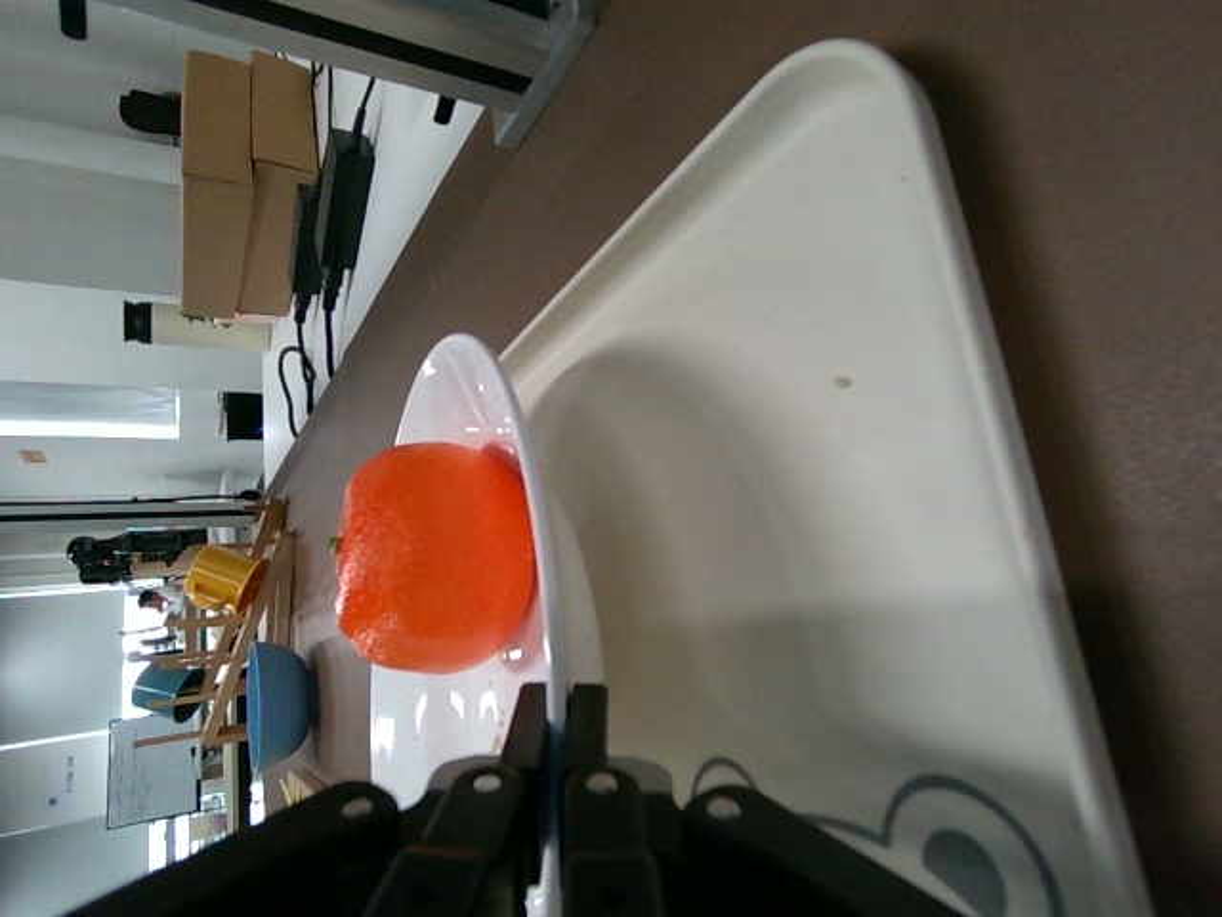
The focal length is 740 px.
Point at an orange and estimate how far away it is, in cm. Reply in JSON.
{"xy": [434, 558], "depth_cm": 20.7}
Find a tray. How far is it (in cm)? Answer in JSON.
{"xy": [766, 392], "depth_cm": 18.4}
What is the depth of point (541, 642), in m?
0.227
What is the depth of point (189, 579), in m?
0.866
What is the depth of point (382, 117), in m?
0.544
